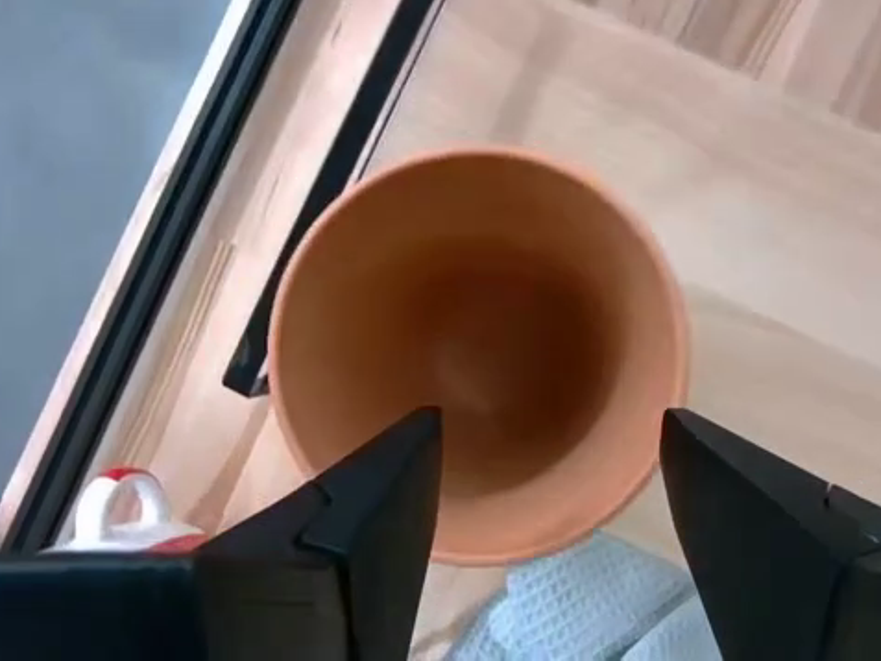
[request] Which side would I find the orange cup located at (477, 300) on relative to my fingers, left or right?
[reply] left
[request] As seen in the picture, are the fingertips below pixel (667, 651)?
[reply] no
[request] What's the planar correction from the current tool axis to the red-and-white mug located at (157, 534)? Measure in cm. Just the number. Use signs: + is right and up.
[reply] [-20.6, -16.3]
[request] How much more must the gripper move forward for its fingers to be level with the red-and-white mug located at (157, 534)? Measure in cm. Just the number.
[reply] 17.5
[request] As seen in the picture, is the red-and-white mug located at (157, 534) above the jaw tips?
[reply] no
